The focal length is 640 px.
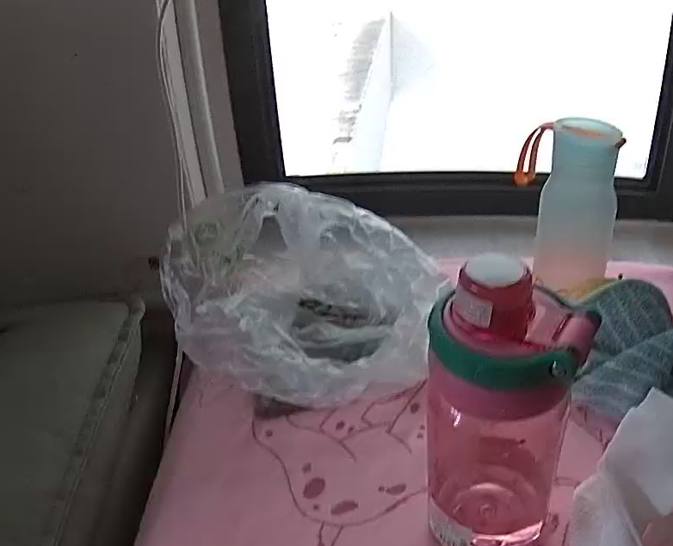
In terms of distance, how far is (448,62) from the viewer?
2.302 feet

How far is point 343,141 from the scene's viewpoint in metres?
0.771

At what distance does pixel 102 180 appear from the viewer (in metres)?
0.585

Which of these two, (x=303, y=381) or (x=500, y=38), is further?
(x=500, y=38)

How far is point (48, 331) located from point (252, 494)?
27.4 centimetres

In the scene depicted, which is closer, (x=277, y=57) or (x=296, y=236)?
(x=296, y=236)

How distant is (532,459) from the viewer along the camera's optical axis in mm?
285

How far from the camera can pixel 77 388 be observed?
494 millimetres

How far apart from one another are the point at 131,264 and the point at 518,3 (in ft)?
1.603

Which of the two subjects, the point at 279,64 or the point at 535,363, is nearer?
the point at 535,363

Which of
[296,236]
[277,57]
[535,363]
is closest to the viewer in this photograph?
[535,363]

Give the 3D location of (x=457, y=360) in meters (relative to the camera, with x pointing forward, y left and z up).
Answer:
(0.266, -0.051, -0.037)

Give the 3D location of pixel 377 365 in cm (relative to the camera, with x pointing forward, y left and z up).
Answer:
(44.4, -2.8, -6.5)

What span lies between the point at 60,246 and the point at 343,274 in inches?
12.11

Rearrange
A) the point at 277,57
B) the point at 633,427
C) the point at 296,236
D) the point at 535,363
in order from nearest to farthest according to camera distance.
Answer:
the point at 535,363 → the point at 633,427 → the point at 296,236 → the point at 277,57

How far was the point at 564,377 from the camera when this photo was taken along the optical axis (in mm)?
257

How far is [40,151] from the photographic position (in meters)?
0.577

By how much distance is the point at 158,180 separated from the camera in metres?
0.580

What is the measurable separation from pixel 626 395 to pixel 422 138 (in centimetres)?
43.0

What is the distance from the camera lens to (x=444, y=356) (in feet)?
0.897

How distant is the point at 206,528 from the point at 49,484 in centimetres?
13.1

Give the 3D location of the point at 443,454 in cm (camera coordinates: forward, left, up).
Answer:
(30.4, -5.2, -8.9)

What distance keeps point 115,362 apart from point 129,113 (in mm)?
221
